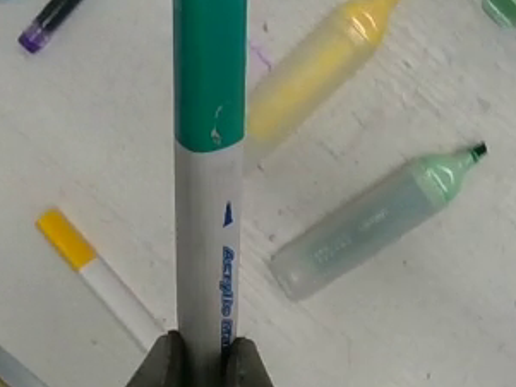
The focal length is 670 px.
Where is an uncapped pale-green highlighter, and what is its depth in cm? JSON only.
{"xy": [374, 226], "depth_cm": 28.2}
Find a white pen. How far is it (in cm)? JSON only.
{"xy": [211, 254], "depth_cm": 12.5}
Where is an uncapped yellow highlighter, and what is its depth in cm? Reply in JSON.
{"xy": [323, 55], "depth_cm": 27.0}
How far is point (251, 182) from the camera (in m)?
0.30
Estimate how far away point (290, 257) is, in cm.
30.3
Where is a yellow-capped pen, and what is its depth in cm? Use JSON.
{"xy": [102, 279], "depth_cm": 31.5}
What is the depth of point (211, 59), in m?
0.11
